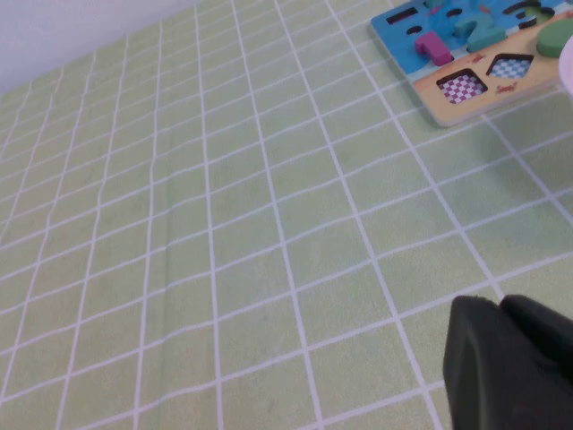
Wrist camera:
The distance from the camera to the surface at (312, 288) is 11.7 inches.
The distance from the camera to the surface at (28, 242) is 17.5 inches.
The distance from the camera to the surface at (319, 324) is 11.0 inches.
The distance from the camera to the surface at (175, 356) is 11.9 inches.
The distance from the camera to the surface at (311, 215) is 13.4 inches.
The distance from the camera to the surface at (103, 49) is 28.4 inches.
